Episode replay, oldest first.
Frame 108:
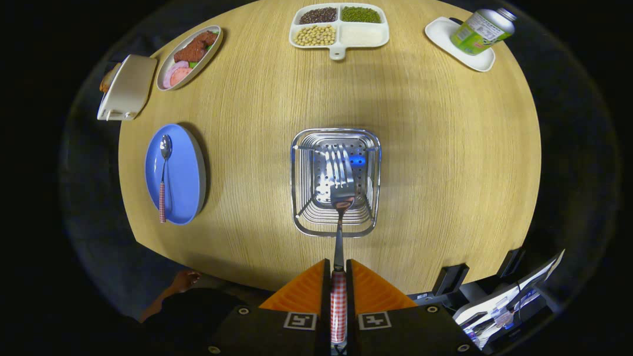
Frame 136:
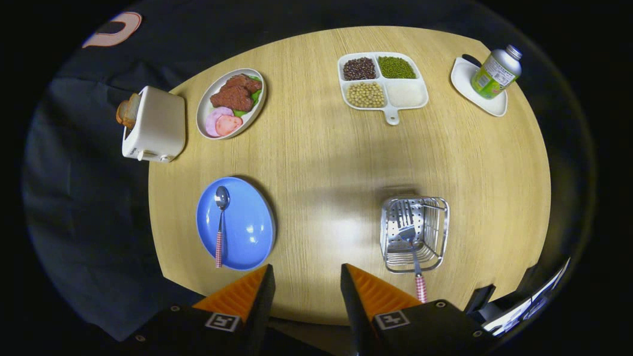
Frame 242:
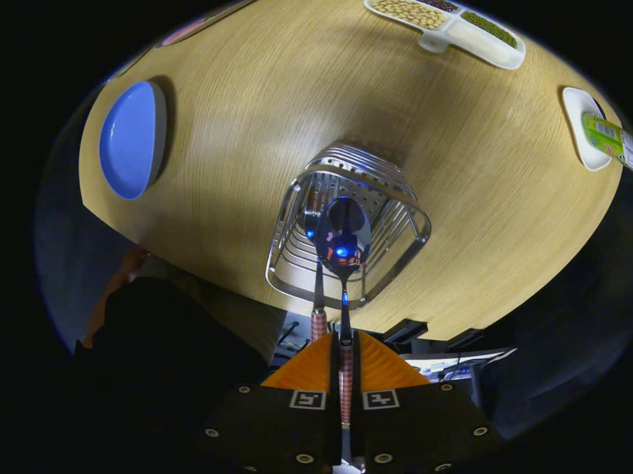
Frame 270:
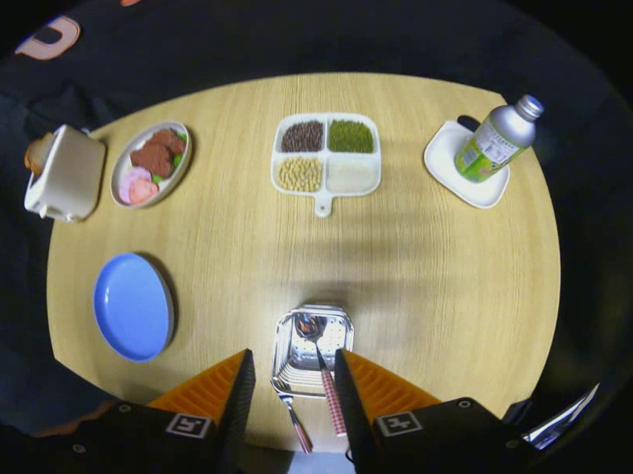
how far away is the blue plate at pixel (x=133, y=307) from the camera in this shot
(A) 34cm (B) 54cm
A
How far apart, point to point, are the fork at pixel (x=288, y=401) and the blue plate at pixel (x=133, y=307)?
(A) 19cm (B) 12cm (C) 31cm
C
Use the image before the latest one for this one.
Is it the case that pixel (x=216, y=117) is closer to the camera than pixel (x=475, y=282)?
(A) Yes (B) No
A
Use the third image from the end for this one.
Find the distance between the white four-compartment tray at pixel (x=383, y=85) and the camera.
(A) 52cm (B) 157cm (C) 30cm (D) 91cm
C
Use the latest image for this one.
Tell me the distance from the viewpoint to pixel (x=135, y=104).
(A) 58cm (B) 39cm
A
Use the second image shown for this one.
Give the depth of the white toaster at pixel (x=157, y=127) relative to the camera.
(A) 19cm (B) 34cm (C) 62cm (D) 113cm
B
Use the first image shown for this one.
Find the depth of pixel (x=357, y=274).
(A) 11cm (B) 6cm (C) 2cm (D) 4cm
A
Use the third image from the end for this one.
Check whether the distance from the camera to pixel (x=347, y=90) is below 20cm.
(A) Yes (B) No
B
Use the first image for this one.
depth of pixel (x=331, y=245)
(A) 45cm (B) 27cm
B
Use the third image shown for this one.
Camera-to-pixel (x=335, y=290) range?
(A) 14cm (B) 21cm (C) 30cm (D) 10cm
C
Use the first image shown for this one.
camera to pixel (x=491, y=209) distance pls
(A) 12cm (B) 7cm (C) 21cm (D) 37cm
C
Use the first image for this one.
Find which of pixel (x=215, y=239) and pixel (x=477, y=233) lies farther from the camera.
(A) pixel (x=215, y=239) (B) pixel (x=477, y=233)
A
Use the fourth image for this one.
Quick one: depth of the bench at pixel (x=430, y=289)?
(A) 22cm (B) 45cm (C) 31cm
C
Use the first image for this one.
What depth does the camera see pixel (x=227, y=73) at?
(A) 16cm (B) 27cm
B
